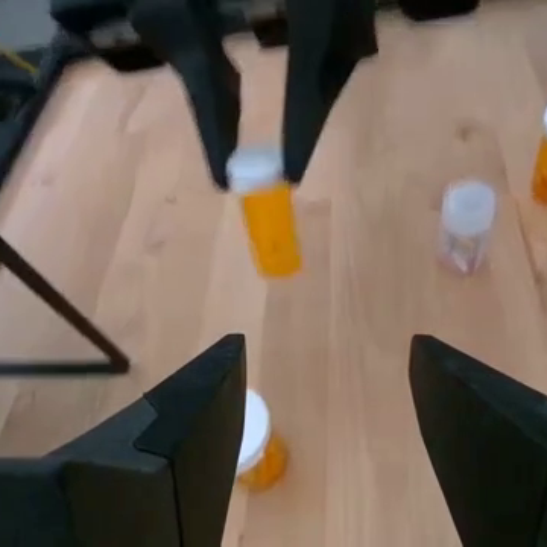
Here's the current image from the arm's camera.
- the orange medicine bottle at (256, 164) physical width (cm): 2.1
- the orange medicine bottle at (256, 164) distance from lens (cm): 19.4
